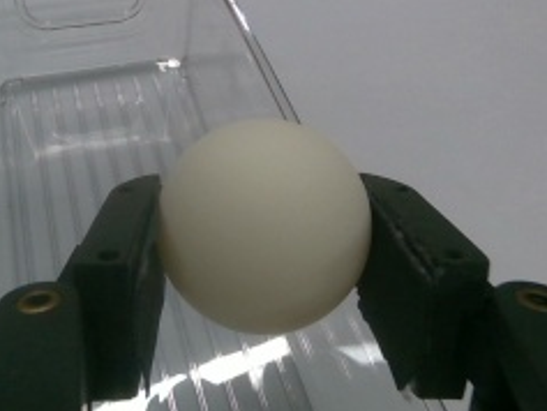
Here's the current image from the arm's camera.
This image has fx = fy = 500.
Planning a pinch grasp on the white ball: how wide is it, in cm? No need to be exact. 3 cm
